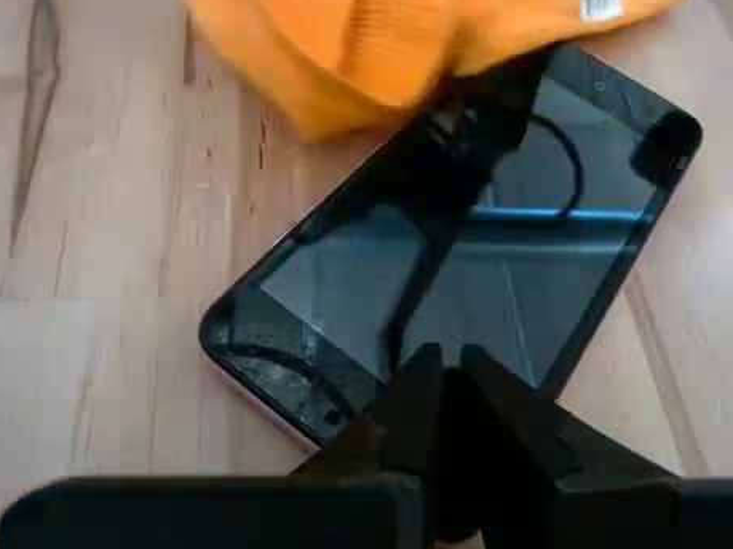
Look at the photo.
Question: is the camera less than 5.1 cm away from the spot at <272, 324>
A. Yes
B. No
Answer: B. No

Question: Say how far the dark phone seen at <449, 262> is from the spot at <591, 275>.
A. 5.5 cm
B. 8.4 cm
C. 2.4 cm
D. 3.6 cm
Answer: D. 3.6 cm

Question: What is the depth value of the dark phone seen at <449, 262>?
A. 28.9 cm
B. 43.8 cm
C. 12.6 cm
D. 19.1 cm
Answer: C. 12.6 cm

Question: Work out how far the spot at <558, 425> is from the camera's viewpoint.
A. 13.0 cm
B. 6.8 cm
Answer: B. 6.8 cm

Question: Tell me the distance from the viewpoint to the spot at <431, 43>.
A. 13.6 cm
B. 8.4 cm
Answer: A. 13.6 cm

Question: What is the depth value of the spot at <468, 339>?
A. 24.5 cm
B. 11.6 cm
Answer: B. 11.6 cm

